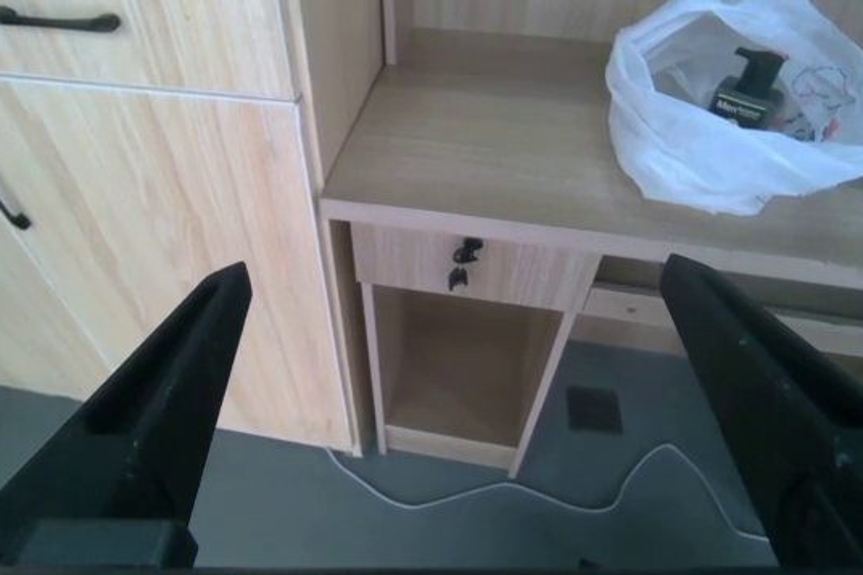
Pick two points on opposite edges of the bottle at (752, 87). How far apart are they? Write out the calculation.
Actual span ≈ 5.2 cm
Edge pixels: (732, 77), (782, 102)
Apparent span = √((782 - 732)² + (102 - 77)²) = 56 px
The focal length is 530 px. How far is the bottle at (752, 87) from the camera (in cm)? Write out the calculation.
Depth = focal length × actual span / apparent span = 530 × 5.2 / 56 = 49.2 cm
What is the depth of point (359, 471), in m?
0.972
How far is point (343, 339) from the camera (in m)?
0.715
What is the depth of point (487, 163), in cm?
58.2
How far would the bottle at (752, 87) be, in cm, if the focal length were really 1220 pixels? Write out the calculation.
Depth = focal length × actual span / apparent span = 1220 × 5.2 / 56 = 113.3 cm
